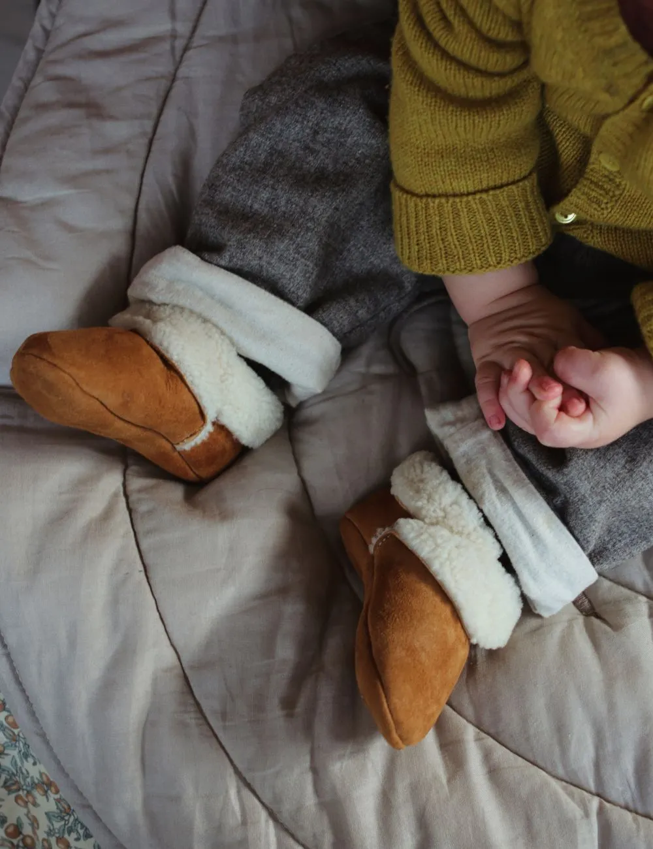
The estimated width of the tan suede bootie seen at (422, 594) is 6.6 centimeters.
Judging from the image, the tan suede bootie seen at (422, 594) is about 12.4 centimeters long.
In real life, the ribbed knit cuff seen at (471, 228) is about 6.8 centimeters long.
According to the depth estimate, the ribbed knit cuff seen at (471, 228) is 53.2 centimeters from the camera.
